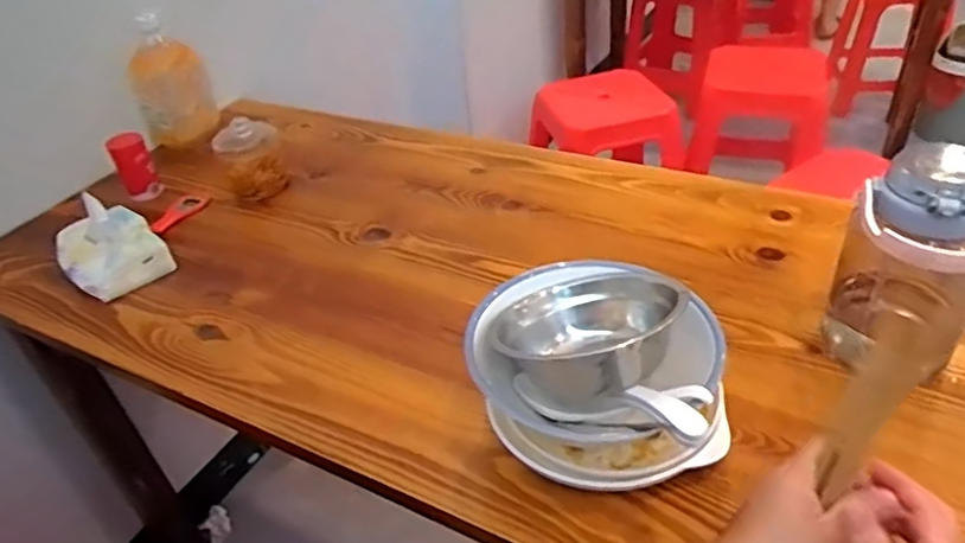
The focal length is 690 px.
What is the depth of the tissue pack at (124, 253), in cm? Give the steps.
Edges: (67, 225), (155, 280)
True span across the view ≈ 12.6 cm
Span in the image = √((155 - 67)² + (280 - 225)²) = 104 px
Depth = focal length × true span / span in the image = 690 × 12.6 / 104 = 83.6 cm
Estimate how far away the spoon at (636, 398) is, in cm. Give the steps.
Edges: (512, 384), (704, 416)
True span across the view ≈ 14.3 cm
Span in the image = √((704 - 512)² + (416 - 384)²) = 195 px
Depth = focal length × true span / span in the image = 690 × 14.3 / 195 = 50.6 cm
